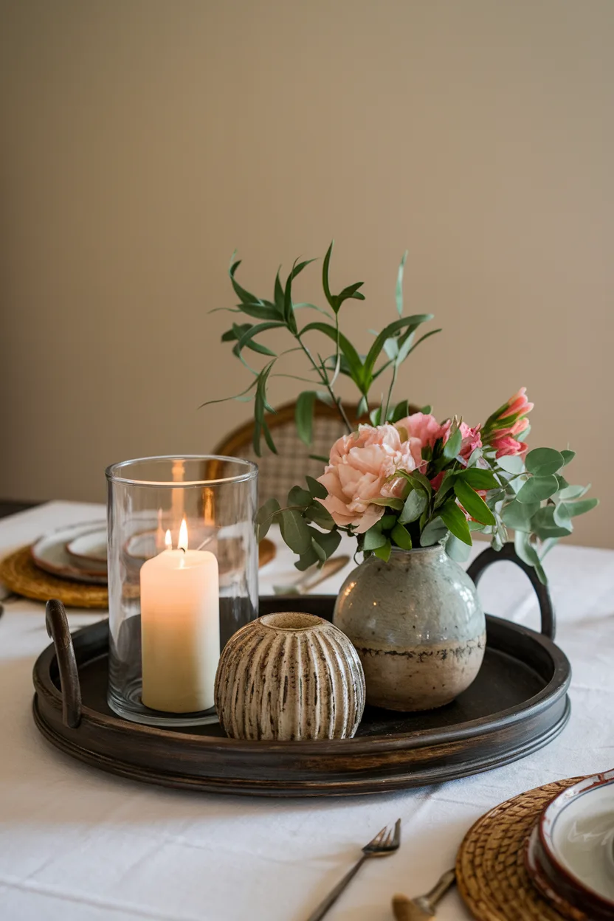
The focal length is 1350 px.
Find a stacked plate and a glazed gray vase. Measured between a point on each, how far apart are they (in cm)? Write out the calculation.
Stacked plate: pixel (91, 553), depth ≈ 168.3 cm
Glazed gray vase: pixel (412, 627), depth ≈ 115.5 cm
Difference in the image plane ≈ 36.0 cm
Depth difference = 168.3 − 115.5 = 52.8 cm
Distance = √(difference in the image plane² + depth difference²) = √(36.0² + 52.8²) = 63.9 cm
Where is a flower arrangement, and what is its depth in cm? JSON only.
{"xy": [401, 450], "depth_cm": 112.4}
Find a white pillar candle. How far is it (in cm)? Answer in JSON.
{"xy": [179, 628], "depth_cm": 118.1}
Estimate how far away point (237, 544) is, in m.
1.24
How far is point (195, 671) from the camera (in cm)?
117.8
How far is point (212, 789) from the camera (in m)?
1.05
